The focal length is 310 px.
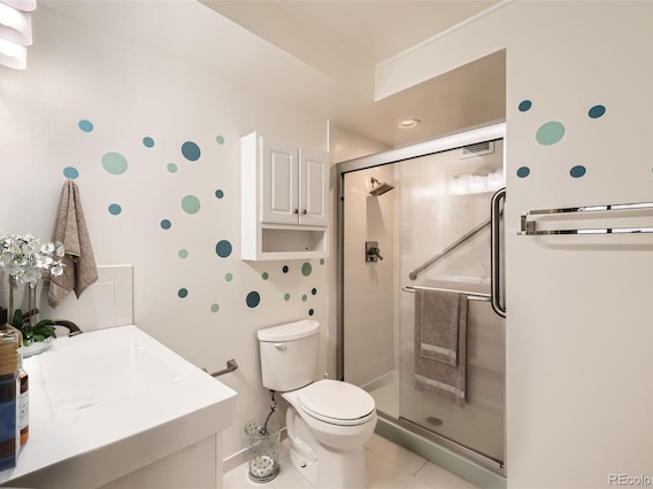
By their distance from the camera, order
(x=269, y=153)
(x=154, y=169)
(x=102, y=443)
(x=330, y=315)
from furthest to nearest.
(x=330, y=315)
(x=269, y=153)
(x=154, y=169)
(x=102, y=443)

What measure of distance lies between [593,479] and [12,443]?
6.03 ft

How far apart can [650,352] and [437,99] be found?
1615mm

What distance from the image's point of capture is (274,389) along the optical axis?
1801mm

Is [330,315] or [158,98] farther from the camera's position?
[330,315]

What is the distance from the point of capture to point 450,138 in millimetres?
1743

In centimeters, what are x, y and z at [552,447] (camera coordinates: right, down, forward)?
(95, 86, 136)

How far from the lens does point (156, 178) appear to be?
1453mm

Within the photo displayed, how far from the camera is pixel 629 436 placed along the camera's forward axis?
1.21 m

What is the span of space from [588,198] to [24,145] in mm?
2166

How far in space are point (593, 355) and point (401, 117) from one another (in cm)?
175

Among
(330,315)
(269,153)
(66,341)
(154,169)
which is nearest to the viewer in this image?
(66,341)

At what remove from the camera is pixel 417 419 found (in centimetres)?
200

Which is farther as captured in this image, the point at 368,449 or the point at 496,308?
the point at 368,449

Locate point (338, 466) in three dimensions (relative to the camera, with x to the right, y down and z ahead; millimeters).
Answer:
(54, 1077, 1521)

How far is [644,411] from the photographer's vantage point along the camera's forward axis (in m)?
1.18

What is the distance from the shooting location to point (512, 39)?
4.86 feet

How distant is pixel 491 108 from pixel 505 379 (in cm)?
171

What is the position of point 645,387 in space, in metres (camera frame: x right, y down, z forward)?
(1.15, 0.52, 1.18)

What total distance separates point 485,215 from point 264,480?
186 centimetres

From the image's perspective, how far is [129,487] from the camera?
56 cm

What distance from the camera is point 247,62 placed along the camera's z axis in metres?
1.58

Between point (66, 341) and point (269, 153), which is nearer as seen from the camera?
point (66, 341)
